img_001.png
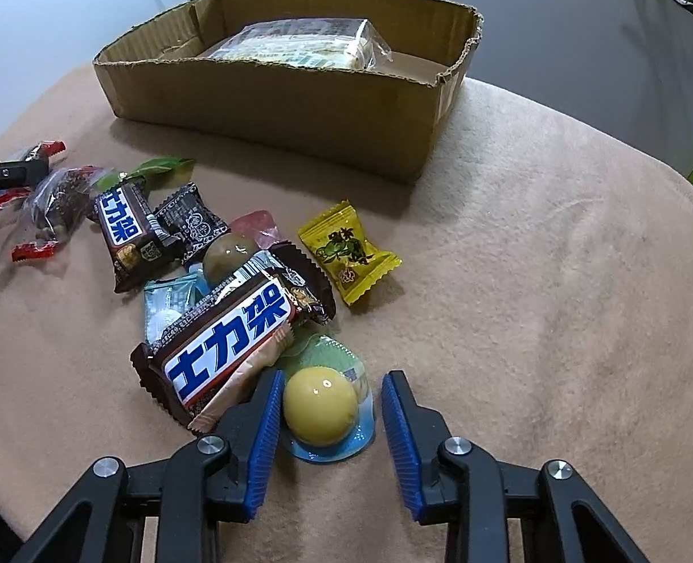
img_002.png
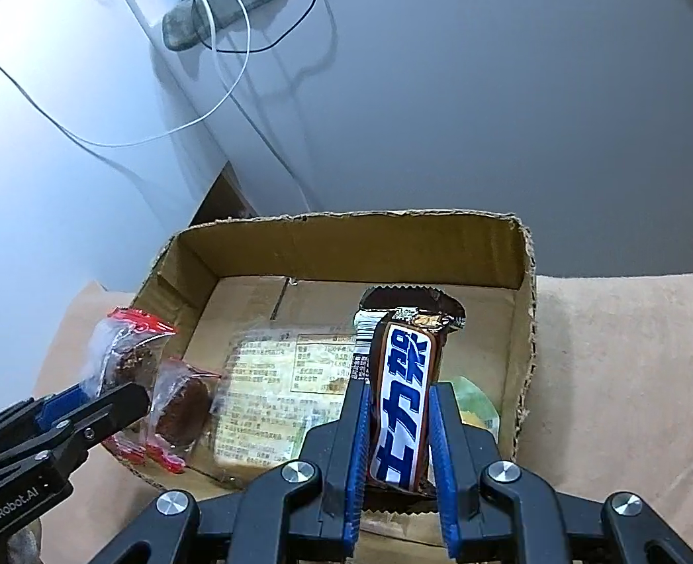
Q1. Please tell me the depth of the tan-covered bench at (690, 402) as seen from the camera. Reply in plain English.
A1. It's roughly 15 cm from the lens.

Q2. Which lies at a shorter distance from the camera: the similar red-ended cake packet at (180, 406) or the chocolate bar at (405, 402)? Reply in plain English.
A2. I'd say the chocolate bar.

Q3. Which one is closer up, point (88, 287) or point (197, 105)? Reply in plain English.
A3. That would be point (88, 287).

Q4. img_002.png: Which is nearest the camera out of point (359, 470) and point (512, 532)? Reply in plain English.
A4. It looks like point (512, 532) is nearer.

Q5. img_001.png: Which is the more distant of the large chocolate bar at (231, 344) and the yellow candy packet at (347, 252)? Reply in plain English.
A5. I think the yellow candy packet.

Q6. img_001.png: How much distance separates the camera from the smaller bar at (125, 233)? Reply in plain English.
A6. Looks like 14 cm.

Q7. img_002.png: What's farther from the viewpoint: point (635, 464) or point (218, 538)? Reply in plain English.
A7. It's point (635, 464).

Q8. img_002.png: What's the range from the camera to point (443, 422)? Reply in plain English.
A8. Roughly 10 cm.

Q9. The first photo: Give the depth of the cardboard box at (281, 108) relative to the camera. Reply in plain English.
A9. That's 16 cm.

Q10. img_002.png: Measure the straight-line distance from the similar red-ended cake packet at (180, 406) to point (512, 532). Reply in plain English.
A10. The distance is about 22 cm.

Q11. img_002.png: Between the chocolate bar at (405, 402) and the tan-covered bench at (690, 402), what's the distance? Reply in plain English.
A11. That's roughly 17 cm.

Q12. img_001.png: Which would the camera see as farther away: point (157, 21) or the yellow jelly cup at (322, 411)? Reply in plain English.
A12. That's point (157, 21).

